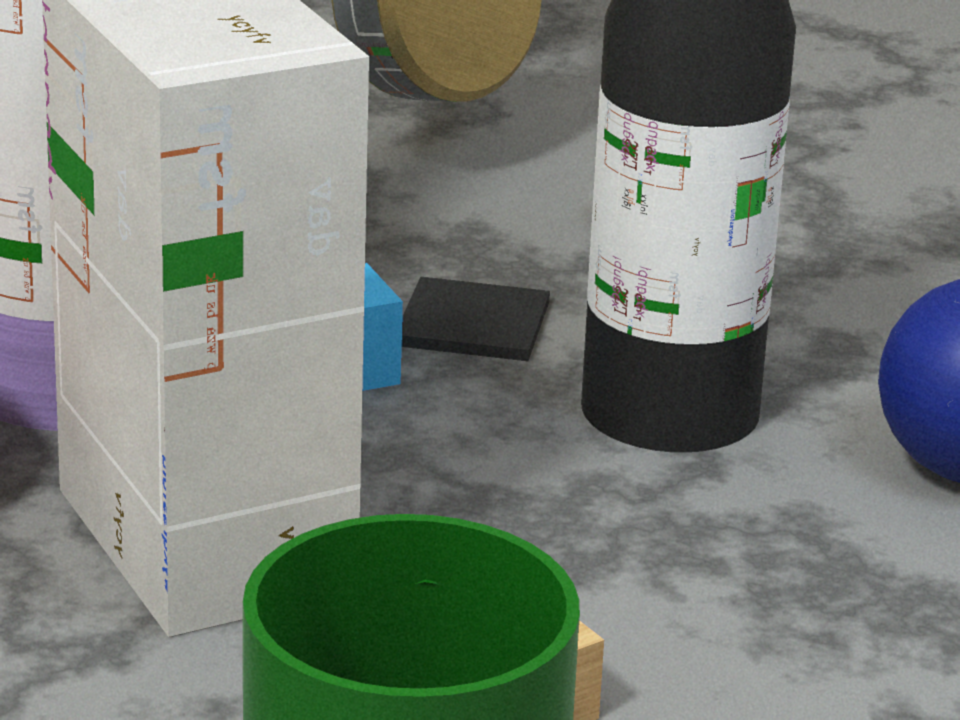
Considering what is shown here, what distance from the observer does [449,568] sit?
26.81 inches

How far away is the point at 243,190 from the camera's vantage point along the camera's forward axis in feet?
2.508

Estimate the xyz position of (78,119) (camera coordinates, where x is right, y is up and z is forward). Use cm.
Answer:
(-11.4, 6.8, 80.4)

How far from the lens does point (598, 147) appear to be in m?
0.904

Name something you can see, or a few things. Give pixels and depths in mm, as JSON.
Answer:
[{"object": "box", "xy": [205, 285], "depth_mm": 772}]

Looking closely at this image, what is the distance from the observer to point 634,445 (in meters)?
0.929

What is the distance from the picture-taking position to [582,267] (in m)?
1.047

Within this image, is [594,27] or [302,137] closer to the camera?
[302,137]

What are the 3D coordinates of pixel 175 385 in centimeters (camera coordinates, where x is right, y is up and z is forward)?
(-8.4, -0.7, 78.2)

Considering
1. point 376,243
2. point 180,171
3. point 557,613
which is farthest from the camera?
point 376,243

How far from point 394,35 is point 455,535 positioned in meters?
0.411

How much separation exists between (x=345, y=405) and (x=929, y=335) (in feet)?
0.638

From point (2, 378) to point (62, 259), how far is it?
0.300 feet

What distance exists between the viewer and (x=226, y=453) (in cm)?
80.0

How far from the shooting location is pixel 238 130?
2.479 ft

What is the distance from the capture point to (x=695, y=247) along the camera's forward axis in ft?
2.927

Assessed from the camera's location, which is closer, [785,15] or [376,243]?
[785,15]

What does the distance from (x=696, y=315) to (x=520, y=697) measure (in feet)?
0.987
